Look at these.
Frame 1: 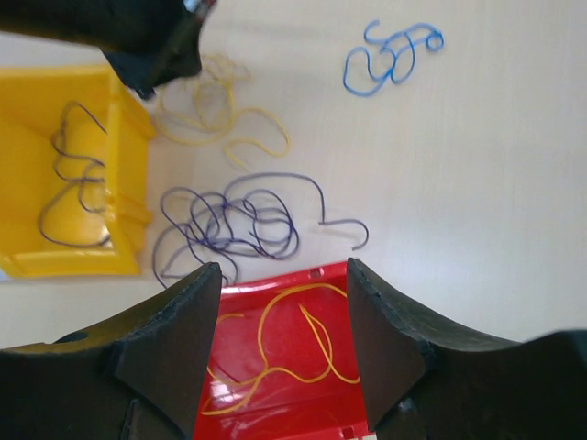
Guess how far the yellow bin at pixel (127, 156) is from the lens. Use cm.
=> 31.6
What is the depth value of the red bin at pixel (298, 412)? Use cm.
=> 29.4
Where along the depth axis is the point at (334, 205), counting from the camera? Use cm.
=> 35.3
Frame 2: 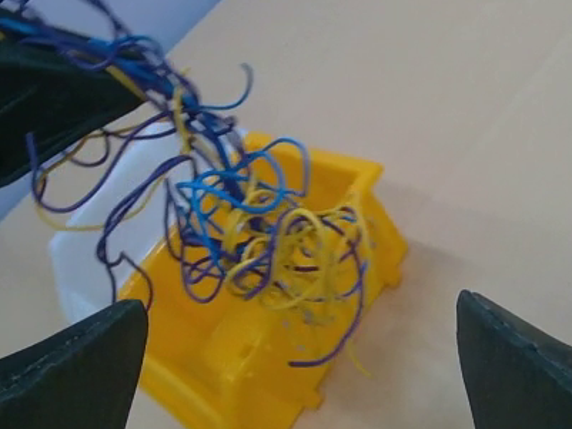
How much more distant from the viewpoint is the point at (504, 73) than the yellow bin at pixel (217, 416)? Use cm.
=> 11.8
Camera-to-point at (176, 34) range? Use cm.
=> 81.9
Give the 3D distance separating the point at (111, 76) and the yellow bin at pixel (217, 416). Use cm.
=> 17.8
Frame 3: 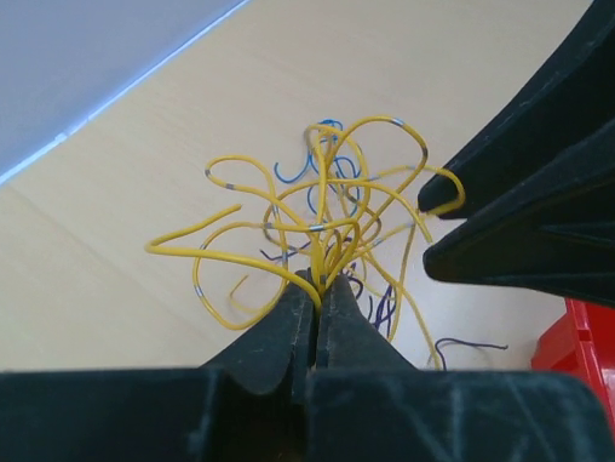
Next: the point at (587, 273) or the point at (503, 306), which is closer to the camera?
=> point at (587, 273)
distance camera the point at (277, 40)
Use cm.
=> 53.5
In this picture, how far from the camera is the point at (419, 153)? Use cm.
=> 44.3
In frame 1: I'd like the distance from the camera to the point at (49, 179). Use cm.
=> 36.0
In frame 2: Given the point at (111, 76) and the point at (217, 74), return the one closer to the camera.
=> point at (111, 76)
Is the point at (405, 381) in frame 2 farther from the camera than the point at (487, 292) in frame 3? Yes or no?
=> no
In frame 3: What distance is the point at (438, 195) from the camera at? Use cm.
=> 15.4
